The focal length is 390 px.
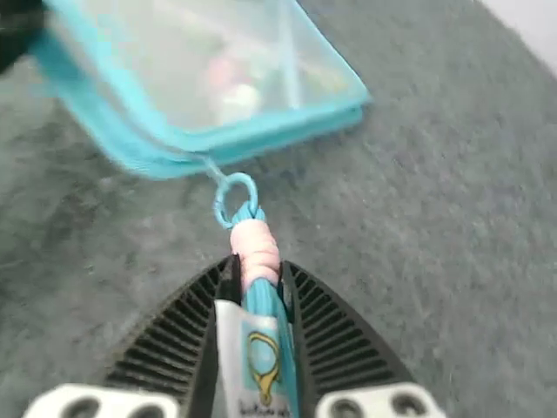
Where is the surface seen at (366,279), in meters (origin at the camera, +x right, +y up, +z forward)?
(0.061, -0.053, 0.301)

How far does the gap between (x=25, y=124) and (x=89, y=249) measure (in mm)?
98

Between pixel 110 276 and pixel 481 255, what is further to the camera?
pixel 481 255

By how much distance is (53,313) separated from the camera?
245 mm

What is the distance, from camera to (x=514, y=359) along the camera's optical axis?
31.4 cm

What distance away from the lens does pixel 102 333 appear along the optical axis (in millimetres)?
249

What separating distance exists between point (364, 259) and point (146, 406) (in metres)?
0.246

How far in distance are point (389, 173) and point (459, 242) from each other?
8.2 centimetres

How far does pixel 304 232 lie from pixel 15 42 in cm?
20.4

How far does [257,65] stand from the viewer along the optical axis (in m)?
0.301

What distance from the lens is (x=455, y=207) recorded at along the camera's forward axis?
336 millimetres

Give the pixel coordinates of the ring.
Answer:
(234, 195)

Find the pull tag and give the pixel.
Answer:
(252, 249)

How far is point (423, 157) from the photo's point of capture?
34.1 centimetres

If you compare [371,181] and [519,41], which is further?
[519,41]

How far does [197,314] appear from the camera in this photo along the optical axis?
10.1cm

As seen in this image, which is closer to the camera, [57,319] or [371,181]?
[57,319]

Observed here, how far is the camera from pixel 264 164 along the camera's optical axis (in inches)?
11.93

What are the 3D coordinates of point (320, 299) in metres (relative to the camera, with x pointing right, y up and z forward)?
(0.010, -0.026, 0.112)
